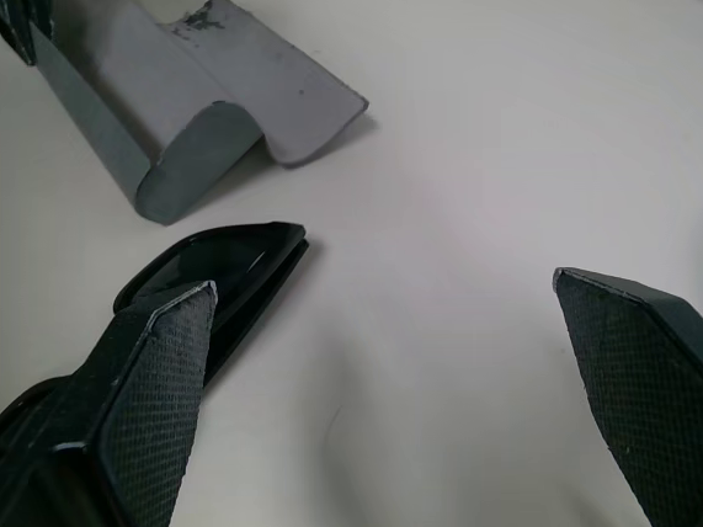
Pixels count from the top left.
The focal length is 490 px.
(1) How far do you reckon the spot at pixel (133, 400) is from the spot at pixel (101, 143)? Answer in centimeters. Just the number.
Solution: 16.6
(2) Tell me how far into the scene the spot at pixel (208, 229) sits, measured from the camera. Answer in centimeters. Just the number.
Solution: 20.0
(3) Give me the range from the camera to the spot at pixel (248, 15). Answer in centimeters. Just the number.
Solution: 28.9
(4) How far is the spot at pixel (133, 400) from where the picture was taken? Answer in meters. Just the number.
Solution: 0.062
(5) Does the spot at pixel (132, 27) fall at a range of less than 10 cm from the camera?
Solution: No.
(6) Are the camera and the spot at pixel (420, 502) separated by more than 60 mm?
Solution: Yes.
